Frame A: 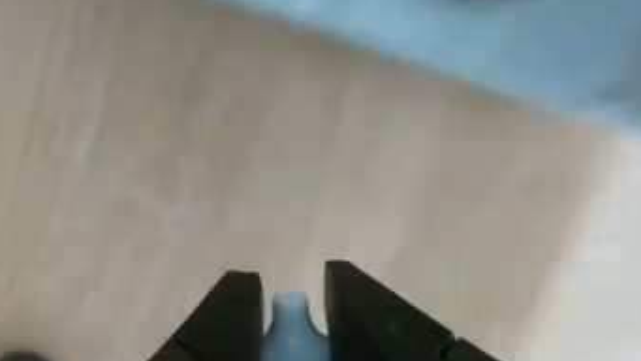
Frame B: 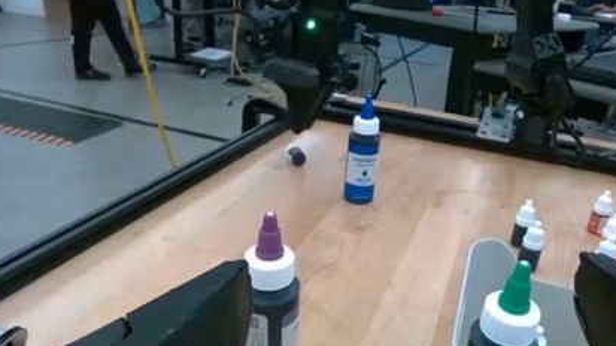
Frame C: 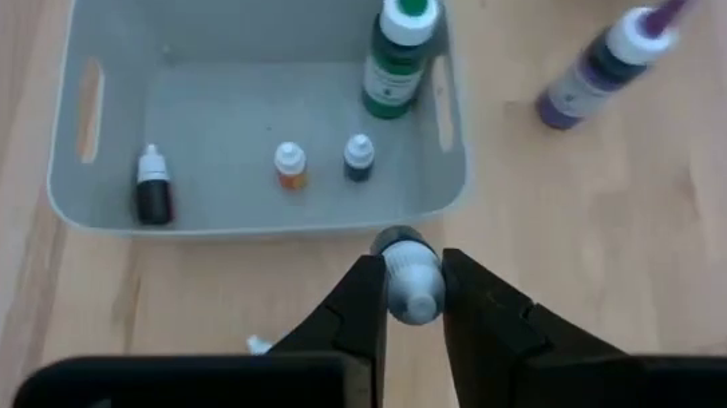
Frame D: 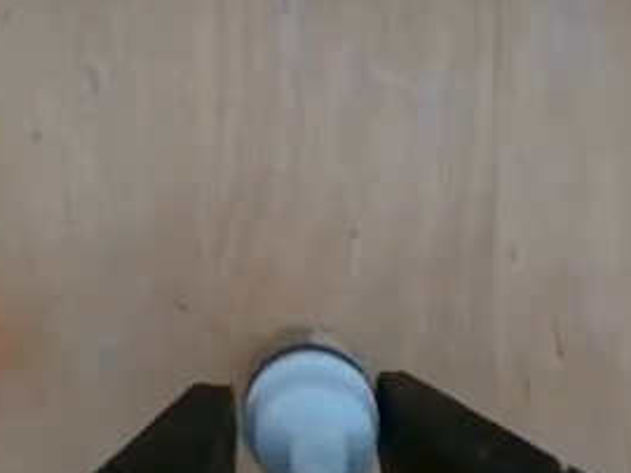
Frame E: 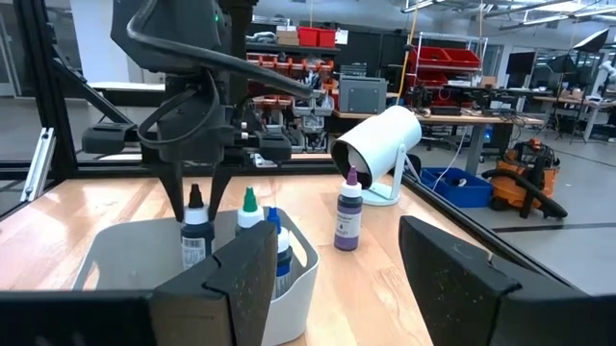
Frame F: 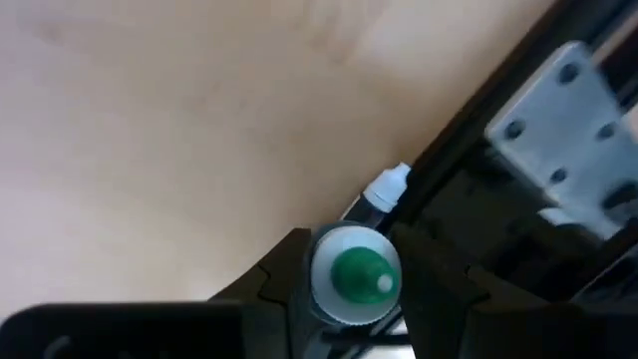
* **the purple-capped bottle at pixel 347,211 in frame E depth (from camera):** 42.4 cm
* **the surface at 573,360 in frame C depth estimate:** 5.5 cm
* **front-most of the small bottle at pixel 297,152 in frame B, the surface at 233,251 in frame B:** the surface at 233,251 in frame B
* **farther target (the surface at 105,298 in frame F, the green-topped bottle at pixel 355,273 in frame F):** the surface at 105,298 in frame F
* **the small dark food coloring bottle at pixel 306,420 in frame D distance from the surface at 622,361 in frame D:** 6.7 cm
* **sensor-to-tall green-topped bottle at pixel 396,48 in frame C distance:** 21.8 cm
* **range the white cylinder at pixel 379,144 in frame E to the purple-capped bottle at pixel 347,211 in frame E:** 18.0 cm
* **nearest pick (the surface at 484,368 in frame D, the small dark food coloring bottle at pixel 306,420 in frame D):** the small dark food coloring bottle at pixel 306,420 in frame D
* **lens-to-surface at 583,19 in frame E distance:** 456.9 cm
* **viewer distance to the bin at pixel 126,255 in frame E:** 32.3 cm
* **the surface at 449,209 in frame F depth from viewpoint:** 14.6 cm
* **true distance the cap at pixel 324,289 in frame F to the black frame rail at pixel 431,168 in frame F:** 10.6 cm
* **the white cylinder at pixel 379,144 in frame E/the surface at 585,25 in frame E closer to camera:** the white cylinder at pixel 379,144 in frame E
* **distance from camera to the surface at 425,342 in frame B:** 32.7 cm
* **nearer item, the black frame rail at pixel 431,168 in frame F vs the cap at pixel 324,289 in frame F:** the cap
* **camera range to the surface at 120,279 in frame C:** 25.5 cm
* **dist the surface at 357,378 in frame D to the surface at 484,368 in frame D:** 3.9 cm
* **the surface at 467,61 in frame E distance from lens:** 374.2 cm
